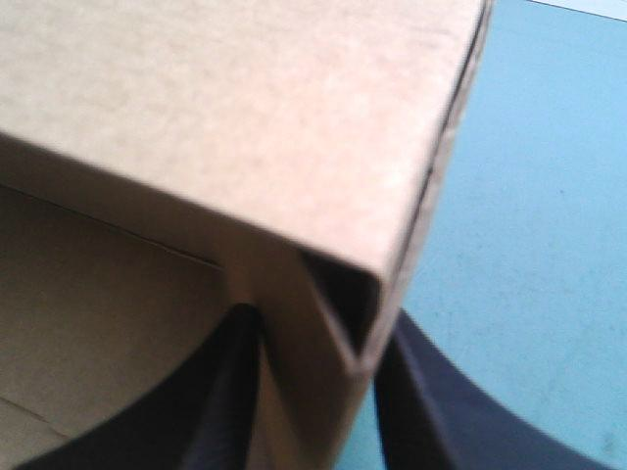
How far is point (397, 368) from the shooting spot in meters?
0.10

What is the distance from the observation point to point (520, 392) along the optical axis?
23.5cm

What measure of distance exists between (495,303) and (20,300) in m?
0.25

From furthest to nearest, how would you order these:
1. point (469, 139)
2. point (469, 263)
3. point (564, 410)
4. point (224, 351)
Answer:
point (469, 139)
point (469, 263)
point (564, 410)
point (224, 351)

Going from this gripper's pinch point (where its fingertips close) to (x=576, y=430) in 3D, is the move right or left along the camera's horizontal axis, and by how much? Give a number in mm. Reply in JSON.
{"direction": "right", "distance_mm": 121}

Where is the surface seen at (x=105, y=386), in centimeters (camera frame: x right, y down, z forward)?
(-9.7, 8.2, 23.0)

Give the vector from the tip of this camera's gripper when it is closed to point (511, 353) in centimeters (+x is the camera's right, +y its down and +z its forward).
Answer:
(10.0, 4.0, 12.4)

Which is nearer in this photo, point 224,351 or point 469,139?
point 224,351

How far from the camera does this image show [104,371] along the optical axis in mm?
234

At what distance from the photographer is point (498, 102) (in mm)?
358

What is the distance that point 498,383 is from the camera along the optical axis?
238mm

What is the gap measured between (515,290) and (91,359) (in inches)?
8.78

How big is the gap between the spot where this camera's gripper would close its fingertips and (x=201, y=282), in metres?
0.15

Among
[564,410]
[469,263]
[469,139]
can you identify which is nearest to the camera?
[564,410]

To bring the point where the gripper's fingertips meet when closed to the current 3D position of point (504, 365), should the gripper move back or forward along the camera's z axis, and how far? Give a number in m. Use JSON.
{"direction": "forward", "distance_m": 0.120}

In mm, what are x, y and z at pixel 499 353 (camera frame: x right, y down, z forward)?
(95, 72, 246)

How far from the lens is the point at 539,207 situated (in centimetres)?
30.1

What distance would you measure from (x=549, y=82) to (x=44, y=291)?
14.49 inches

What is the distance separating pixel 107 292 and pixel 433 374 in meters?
0.22

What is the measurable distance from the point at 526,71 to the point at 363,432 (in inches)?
11.68

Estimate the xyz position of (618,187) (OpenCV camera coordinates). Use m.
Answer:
(0.195, -0.016, 0.311)

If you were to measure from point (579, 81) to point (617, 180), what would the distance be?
0.10 m

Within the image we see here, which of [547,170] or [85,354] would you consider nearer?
[85,354]

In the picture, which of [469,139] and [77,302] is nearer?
[77,302]

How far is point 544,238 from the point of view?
0.945ft

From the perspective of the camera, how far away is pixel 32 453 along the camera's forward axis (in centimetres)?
21.6

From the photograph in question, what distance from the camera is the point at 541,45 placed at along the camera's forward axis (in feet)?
1.30
